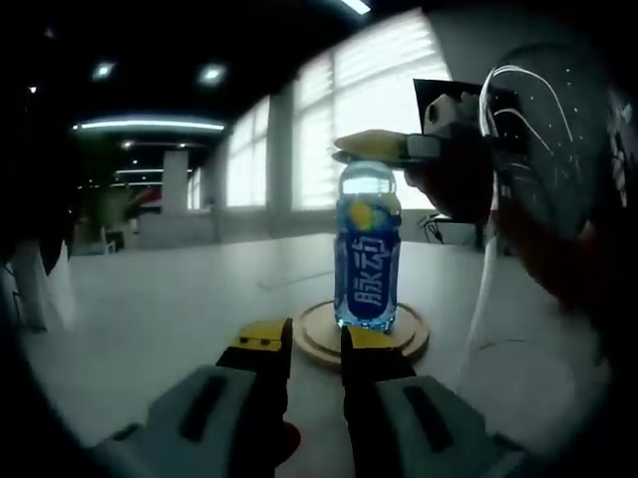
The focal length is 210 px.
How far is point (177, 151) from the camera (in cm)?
389.4
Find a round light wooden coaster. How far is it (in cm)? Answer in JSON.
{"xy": [315, 329], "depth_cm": 22.8}
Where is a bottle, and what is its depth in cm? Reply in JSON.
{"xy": [369, 206], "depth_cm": 18.8}
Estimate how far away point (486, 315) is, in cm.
22.9
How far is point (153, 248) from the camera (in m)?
0.728
